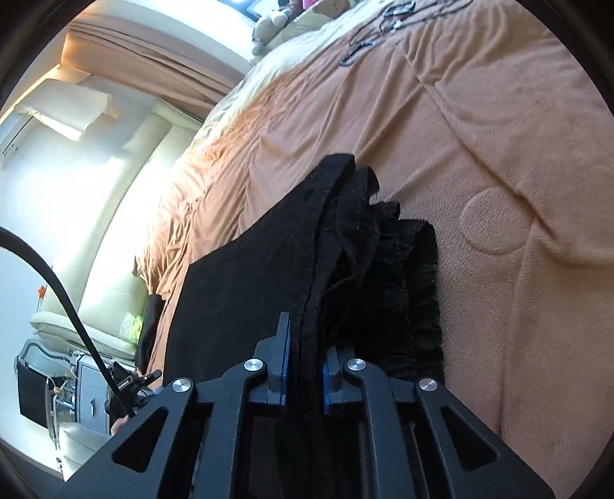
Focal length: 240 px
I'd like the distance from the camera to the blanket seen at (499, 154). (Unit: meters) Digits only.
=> 0.124
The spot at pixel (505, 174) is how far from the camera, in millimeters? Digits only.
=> 119
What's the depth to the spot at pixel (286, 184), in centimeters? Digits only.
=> 33.2
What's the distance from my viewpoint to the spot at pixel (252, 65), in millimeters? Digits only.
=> 1090
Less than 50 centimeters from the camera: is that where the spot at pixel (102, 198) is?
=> no
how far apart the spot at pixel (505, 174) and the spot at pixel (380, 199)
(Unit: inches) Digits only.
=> 4.3
